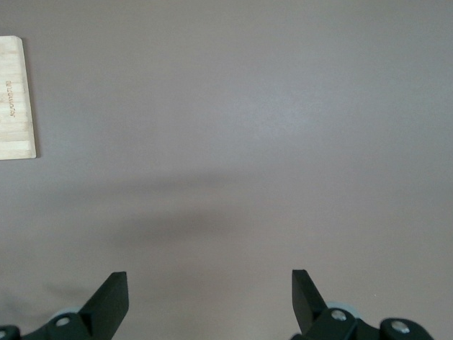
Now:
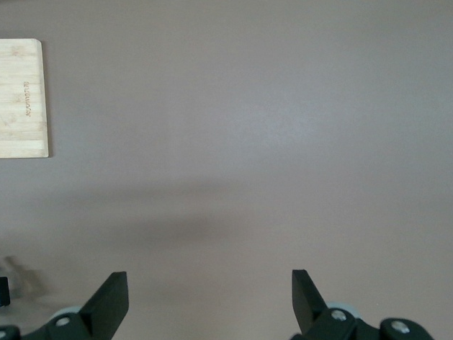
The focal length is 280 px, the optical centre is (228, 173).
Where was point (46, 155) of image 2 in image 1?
[33, 156]
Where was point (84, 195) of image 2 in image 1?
[74, 195]
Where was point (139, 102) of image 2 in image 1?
[126, 98]
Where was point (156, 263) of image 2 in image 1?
[150, 261]
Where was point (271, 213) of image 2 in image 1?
[265, 207]
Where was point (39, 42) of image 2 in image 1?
[20, 39]
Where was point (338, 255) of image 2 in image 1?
[334, 247]
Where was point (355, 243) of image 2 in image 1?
[352, 235]
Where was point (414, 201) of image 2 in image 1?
[411, 190]
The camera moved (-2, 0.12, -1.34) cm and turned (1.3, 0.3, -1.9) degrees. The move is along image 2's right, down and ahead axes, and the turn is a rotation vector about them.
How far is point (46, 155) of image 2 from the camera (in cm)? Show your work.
Same point in image 1: (33, 156)
Lens distortion: small
With the camera's turn undone = (33, 156) rotated by (-1.3, -0.3, 1.9) degrees = (32, 156)
Disparity in x = 32 - 46 = -14 px
Pixels from centre = 32 - 228 = -196 px
Depth = (focal length · move right - pixels from centre · move ahead) / disparity = (280 · (-2) - (-196) · (-1.34)) / (-14) = (-560 - 262.64) / (-14) = -822.64 / (-14) = 58.8 cm
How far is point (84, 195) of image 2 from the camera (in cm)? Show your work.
Same point in image 1: (74, 195)
Lens distortion: small
With the camera's turn undone = (74, 195) rotated by (-1.3, -0.3, 1.9) degrees = (71, 196)
Disparity in x = 71 - 84 = -13 px
Pixels from centre = 71 - 228 = -157 px
Depth = (focal length · move right - pixels from centre · move ahead) / disparity = (280 · (-2) - (-157) · (-1.34)) / (-13) = (-560 - 210.38) / (-13) = -770.38 / (-13) = 59.3 cm
